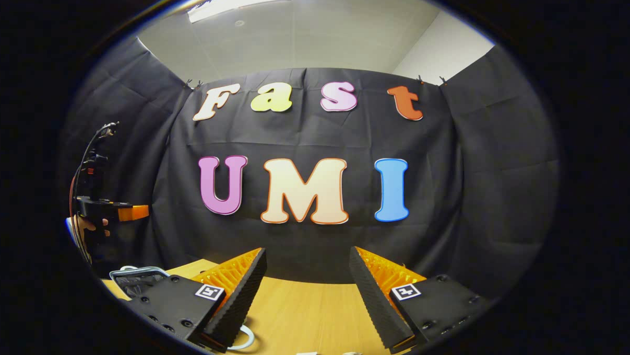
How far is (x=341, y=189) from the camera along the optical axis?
74.1 cm

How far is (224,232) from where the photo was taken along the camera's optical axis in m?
0.710

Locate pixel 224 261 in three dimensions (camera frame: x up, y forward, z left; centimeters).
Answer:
(-51.1, 69.7, 48.7)

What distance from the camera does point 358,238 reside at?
0.686 m

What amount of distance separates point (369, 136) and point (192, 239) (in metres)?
1.188

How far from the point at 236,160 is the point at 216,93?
2.263 feet

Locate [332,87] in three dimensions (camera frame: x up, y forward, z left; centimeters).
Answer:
(63.9, 89.9, -11.5)

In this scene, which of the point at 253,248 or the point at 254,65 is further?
the point at 254,65

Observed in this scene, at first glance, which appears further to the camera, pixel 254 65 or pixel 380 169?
pixel 254 65

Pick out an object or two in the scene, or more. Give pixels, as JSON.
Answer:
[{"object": "wall", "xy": [472, 196]}]

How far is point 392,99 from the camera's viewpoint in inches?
34.08

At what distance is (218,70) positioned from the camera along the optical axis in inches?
80.33

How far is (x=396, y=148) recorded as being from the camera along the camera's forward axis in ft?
2.571

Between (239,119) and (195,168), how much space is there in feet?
1.332

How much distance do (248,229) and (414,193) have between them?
2.714 feet

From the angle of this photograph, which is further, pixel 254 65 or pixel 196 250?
pixel 254 65

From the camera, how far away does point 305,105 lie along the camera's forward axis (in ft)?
2.859

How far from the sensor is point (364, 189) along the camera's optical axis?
2.426ft
